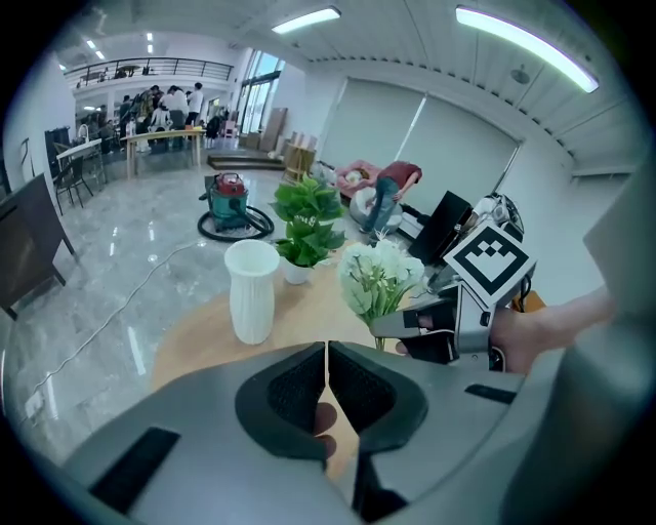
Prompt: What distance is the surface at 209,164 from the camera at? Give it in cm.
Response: 238.7 cm

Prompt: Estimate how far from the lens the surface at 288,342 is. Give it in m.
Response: 0.363 m

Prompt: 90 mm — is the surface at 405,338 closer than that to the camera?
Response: No

